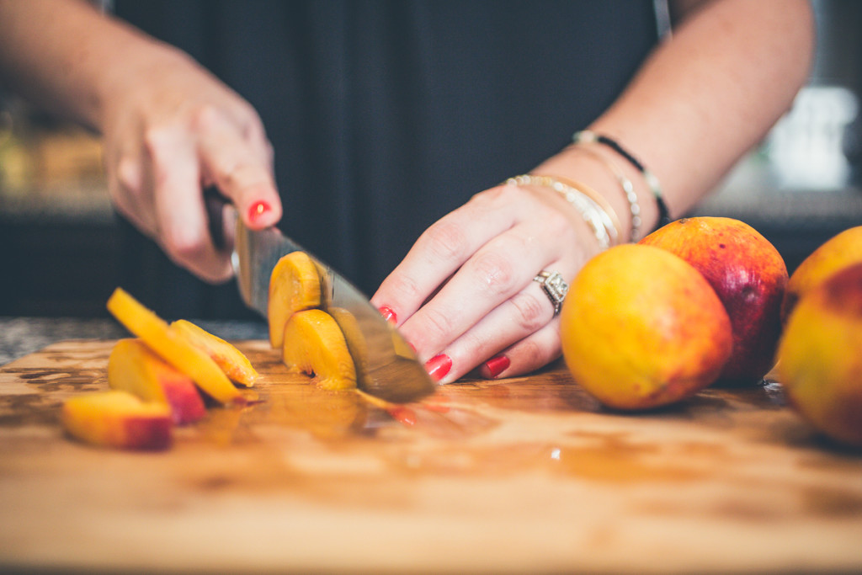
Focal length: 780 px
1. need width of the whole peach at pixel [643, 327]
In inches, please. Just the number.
2.5
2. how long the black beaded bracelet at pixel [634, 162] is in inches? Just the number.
2.7
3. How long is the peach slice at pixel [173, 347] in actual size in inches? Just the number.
2.6
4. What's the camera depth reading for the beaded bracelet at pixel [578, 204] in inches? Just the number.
16.4
